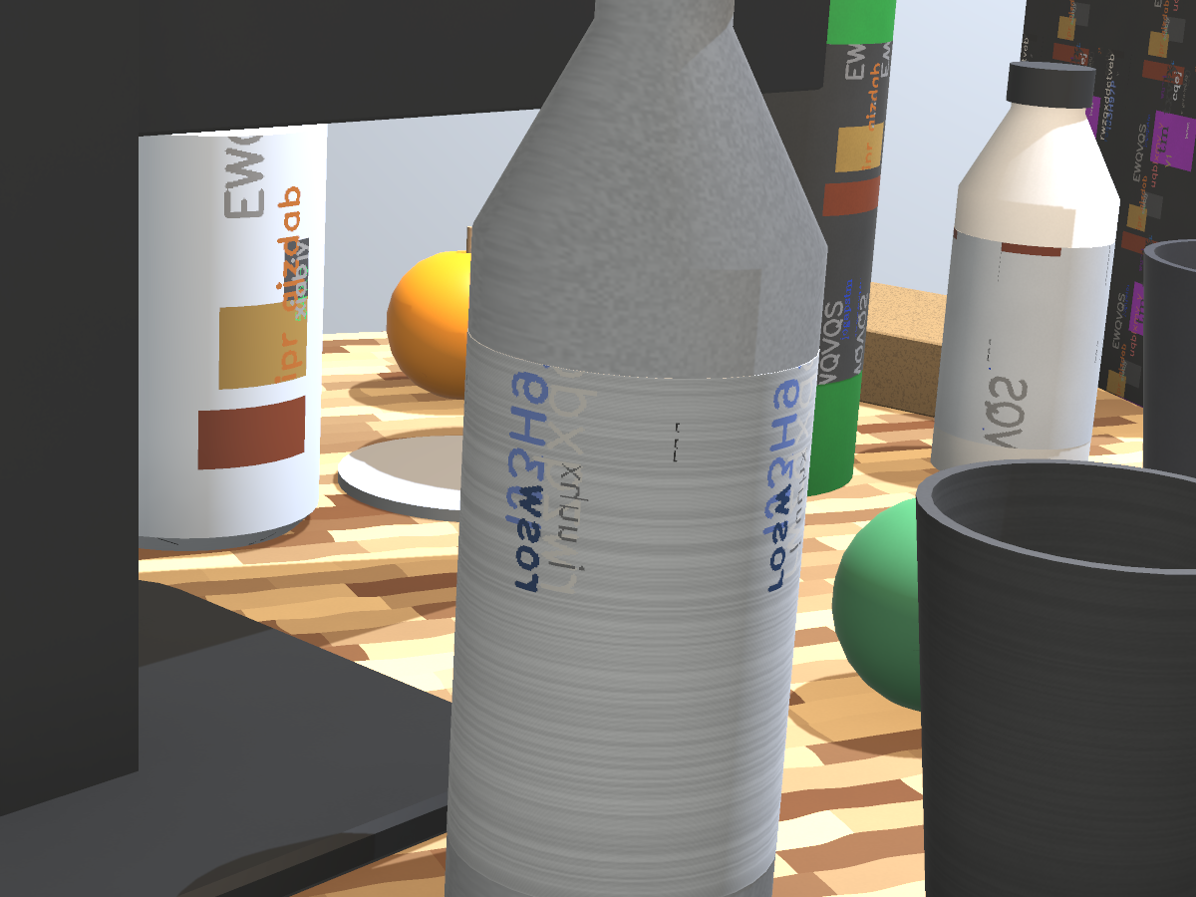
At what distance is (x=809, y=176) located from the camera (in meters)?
0.713

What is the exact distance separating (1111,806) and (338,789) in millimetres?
169

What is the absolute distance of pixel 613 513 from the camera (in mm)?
394

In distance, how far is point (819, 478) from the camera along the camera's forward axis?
0.749m

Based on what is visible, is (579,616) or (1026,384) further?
(1026,384)

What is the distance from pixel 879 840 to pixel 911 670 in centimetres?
6.3

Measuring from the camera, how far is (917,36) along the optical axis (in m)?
3.484

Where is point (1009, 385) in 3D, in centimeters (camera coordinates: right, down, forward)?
(14.6, -2.2, 76.2)

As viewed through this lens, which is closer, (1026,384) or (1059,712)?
(1059,712)

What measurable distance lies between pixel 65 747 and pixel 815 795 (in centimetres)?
17.3

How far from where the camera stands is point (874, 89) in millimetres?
722

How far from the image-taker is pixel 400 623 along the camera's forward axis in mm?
603

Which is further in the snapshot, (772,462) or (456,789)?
(456,789)

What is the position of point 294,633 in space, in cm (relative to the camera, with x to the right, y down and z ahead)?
(-8.3, 5.1, 59.1)

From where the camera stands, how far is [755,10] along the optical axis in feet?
2.043

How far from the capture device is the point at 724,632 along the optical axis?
40.5 centimetres

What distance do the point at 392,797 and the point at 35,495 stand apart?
101 mm
